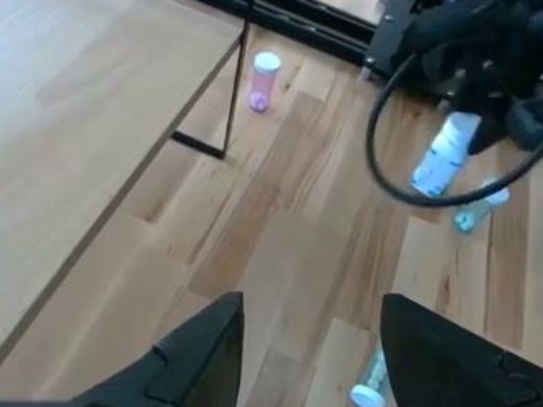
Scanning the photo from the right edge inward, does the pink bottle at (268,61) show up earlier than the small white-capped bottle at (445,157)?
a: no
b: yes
a
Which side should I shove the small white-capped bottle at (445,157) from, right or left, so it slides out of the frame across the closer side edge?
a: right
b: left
b
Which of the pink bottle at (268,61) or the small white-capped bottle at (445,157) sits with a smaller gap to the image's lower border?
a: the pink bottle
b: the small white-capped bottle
b
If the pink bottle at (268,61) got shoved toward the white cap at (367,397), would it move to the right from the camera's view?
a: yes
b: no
a
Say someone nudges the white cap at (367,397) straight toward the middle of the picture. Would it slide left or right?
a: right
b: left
b
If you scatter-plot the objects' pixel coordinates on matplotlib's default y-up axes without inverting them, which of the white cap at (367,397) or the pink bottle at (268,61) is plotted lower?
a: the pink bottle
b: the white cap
a
